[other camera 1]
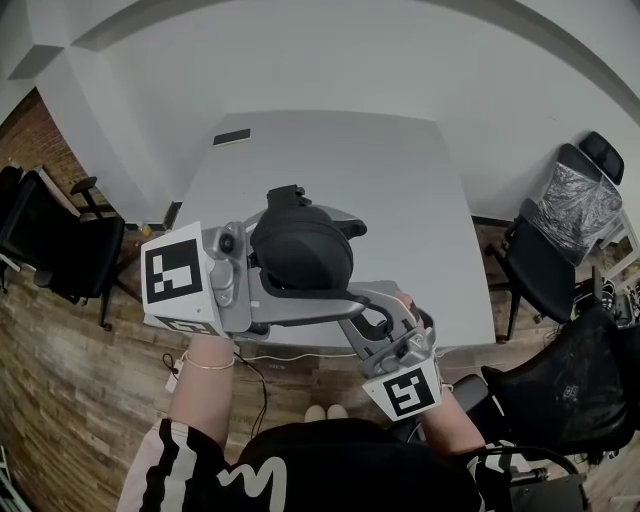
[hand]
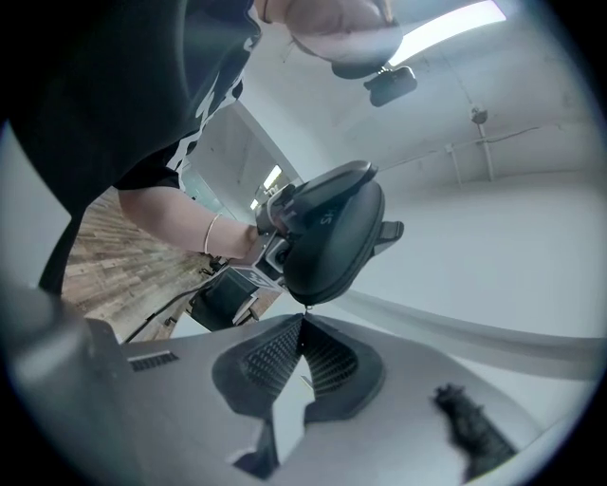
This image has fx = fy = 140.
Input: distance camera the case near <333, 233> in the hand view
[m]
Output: 0.11 m.
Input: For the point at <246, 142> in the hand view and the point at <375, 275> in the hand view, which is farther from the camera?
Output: The point at <246, 142> in the hand view.
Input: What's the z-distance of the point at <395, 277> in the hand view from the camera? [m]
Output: 1.03 m.
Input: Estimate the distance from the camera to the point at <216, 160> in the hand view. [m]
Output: 3.62 m.
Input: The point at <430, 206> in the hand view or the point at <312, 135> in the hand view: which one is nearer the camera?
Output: The point at <430, 206> in the hand view.
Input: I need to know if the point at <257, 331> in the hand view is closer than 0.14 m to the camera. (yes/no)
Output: Yes.
